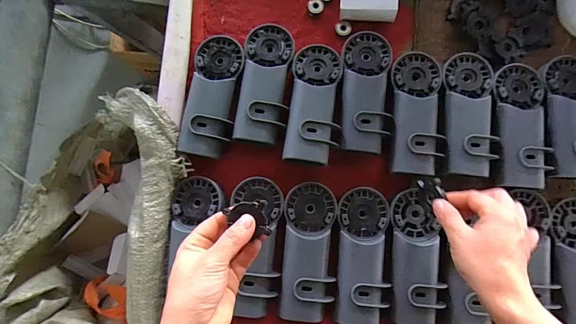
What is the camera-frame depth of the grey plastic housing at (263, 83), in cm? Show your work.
Edges: (273, 24), (257, 142)
Real span across the view ≈ 15.2 cm
Span in the image = √((273 - 257)² + (142 - 24)²) = 119 px
Focal length ≈ 320 px
Depth = focal length · real span / span in the image = 320 · 15.2 / 119 = 40.9 cm
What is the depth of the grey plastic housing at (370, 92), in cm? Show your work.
Edges: (367, 30), (365, 152)
Real span across the view ≈ 15.6 cm
Span in the image = √((367 - 365)² + (152 - 30)²) = 122 px
Depth = focal length · real span / span in the image = 320 · 15.6 / 122 = 40.9 cm
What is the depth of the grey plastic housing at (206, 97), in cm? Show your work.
Edges: (222, 35), (201, 156)
Real span across the view ≈ 15.7 cm
Span in the image = √((222 - 201)² + (156 - 35)²) = 123 px
Depth = focal length · real span / span in the image = 320 · 15.7 / 123 = 40.8 cm
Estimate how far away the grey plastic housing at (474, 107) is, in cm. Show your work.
Edges: (467, 52), (473, 176)
Real span across the view ≈ 15.8 cm
Span in the image = √((473 - 467)² + (176 - 52)²) = 124 px
Depth = focal length · real span / span in the image = 320 · 15.8 / 124 = 40.8 cm
